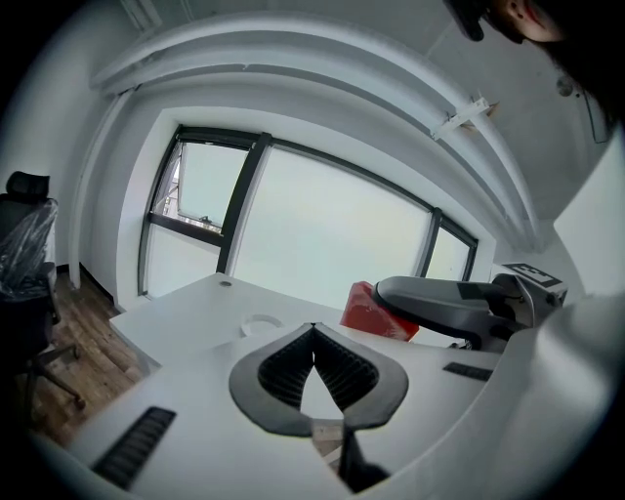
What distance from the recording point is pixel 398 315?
3.50 inches

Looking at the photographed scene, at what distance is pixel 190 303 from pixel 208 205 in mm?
1130

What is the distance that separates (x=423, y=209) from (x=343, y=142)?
986 mm

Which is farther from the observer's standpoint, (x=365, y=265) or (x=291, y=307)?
(x=365, y=265)

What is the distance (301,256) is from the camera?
1.115 meters

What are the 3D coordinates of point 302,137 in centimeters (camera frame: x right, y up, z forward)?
(-7.0, 79.6, 89.1)

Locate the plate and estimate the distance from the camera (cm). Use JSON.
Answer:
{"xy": [259, 323], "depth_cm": 45.0}

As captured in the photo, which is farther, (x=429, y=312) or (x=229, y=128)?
(x=229, y=128)

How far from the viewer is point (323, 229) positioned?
3.656 feet

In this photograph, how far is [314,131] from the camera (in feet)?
2.598

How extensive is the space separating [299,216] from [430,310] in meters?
1.071

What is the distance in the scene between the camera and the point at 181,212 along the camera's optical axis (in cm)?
121.6

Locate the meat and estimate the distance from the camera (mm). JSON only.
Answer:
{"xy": [373, 311], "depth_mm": 103}

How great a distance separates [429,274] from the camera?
1266mm

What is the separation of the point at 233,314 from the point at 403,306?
20.85 inches

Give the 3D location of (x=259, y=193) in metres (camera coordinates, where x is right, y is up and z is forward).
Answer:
(-0.403, 0.428, 1.049)

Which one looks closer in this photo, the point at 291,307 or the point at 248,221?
the point at 291,307

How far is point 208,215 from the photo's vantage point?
4.003 ft

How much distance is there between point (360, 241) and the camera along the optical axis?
1152 mm
